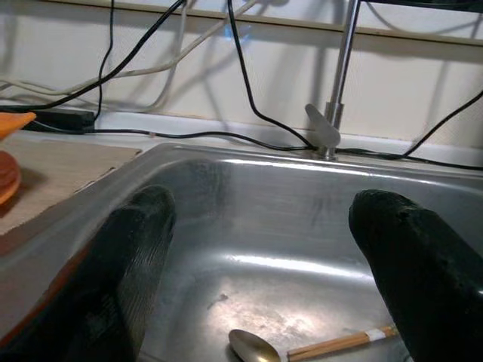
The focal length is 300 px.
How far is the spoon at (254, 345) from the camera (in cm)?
34.2
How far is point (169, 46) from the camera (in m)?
0.512
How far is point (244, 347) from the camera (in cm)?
33.5
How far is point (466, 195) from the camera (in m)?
0.435
